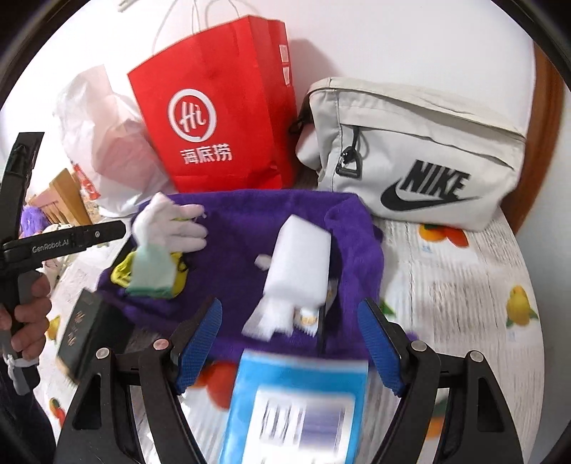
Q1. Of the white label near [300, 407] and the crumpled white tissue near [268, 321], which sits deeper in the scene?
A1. crumpled white tissue

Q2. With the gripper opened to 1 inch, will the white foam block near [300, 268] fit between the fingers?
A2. No.

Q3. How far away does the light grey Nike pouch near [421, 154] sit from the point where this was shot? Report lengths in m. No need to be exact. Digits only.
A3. 0.20

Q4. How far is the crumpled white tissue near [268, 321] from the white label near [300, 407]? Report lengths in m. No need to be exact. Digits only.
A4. 0.09

